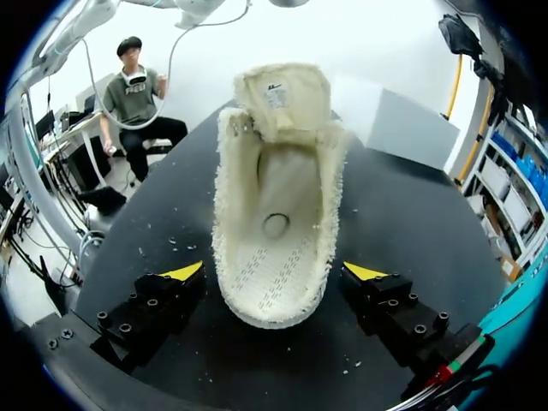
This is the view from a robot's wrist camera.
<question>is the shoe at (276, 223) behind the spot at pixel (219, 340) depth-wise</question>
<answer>Yes.</answer>
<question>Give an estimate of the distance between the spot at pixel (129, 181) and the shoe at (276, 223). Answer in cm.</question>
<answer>182.9 cm.</answer>
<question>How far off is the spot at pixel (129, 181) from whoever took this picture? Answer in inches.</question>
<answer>51.7 in.</answer>
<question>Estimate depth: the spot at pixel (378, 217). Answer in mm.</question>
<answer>197 mm.</answer>
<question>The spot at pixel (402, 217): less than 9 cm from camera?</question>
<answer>No.</answer>
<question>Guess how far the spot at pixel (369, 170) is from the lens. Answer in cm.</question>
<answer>27.8 cm.</answer>
